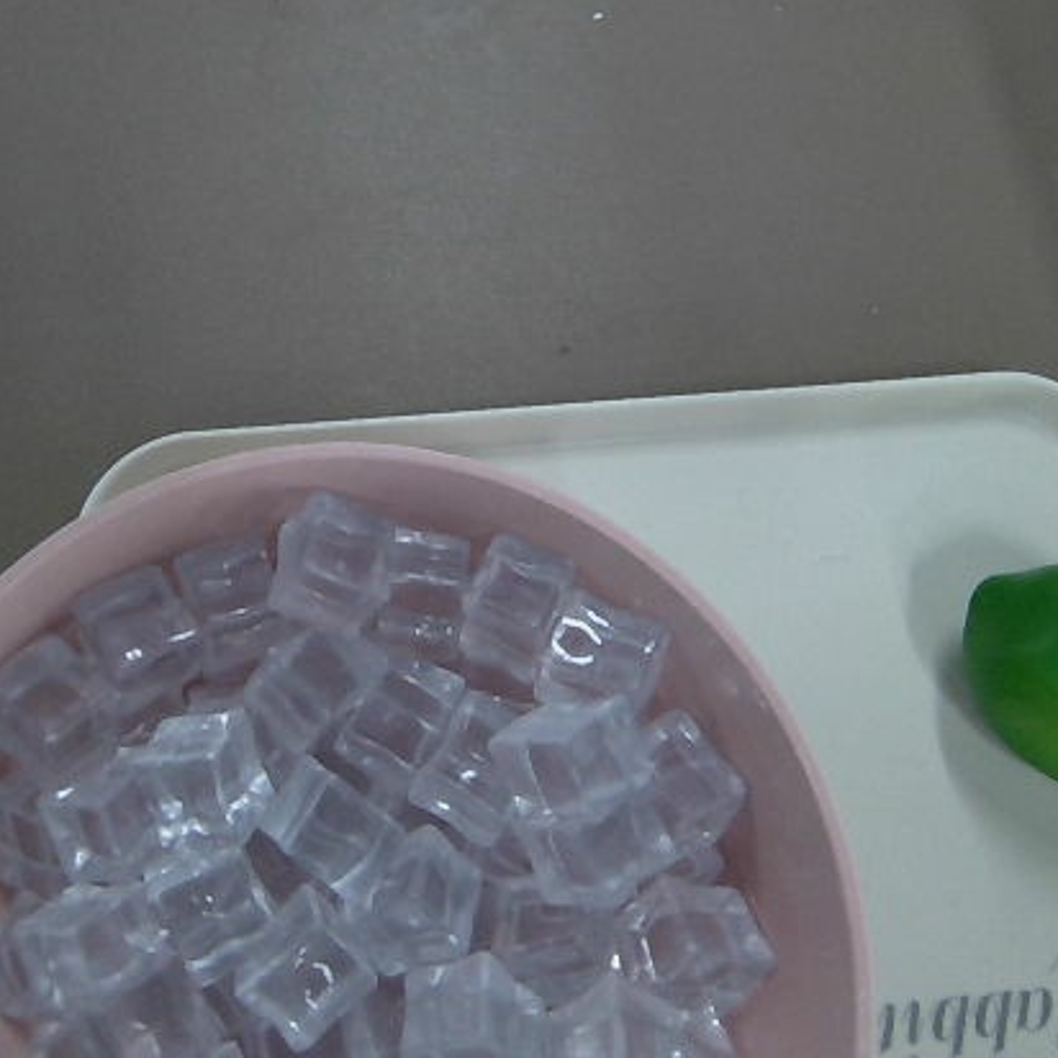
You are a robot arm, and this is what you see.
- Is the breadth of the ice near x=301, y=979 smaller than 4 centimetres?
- yep
